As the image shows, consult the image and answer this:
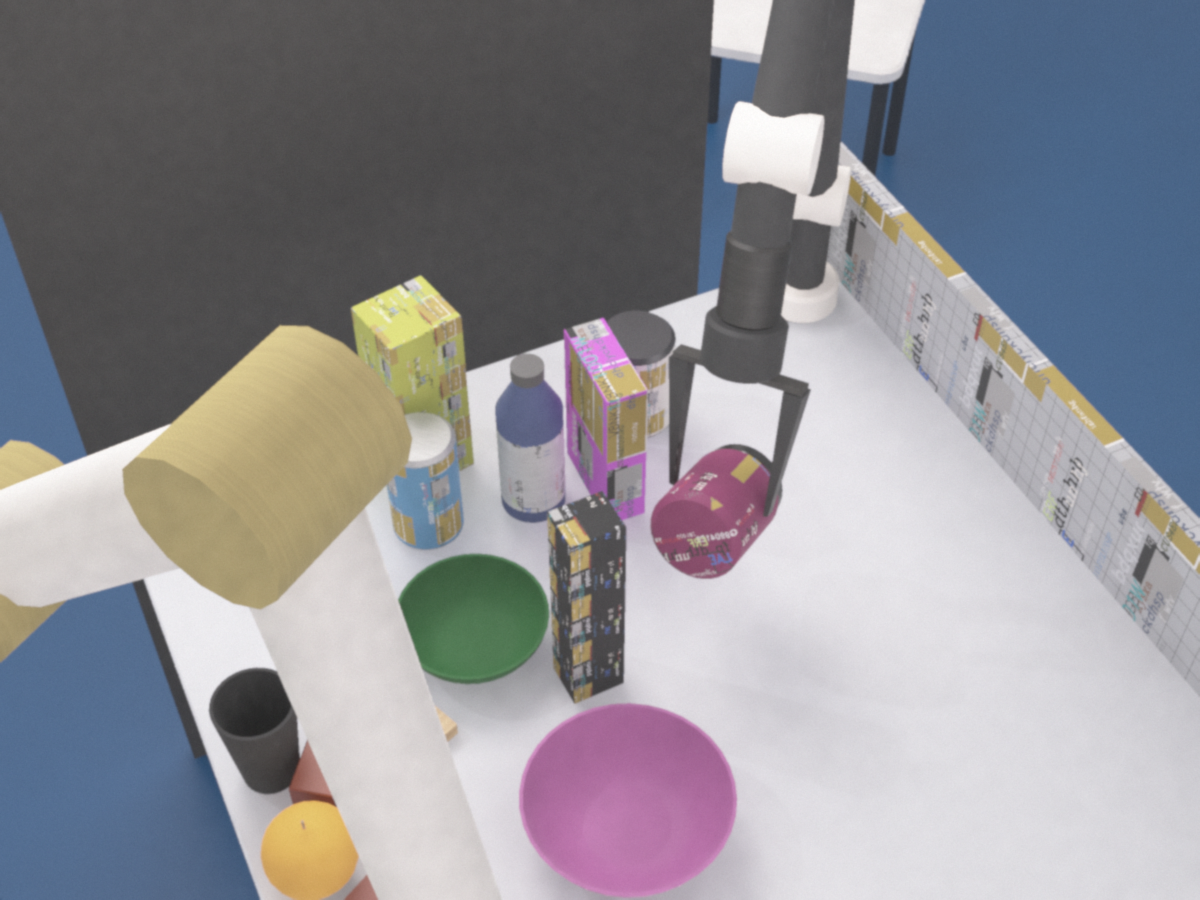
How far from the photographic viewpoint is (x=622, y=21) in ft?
5.883

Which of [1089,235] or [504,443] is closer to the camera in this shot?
[504,443]

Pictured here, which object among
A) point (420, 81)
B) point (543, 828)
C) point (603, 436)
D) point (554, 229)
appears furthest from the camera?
point (554, 229)

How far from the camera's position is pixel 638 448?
1.441 meters

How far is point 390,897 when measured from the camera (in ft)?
2.743

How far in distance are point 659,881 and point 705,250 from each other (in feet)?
6.676

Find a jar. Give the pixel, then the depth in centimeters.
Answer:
(714,512), 128.8 centimeters

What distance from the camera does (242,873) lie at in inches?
88.62

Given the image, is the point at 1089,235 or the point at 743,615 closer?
the point at 743,615

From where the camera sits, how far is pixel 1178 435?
2.807m

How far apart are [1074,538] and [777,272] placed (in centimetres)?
44.7

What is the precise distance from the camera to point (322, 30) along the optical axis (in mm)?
1632

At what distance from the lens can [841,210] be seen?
1591 mm

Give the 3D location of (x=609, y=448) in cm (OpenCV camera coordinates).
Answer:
(0.8, -0.1, 142.5)

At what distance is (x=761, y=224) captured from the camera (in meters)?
1.200

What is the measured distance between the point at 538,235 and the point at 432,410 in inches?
21.53

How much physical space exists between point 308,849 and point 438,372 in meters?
0.442

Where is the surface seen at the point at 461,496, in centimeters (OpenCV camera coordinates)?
(-12.7, 4.3, 147.7)

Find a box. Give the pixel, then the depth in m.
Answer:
[606, 417], 1.396 m
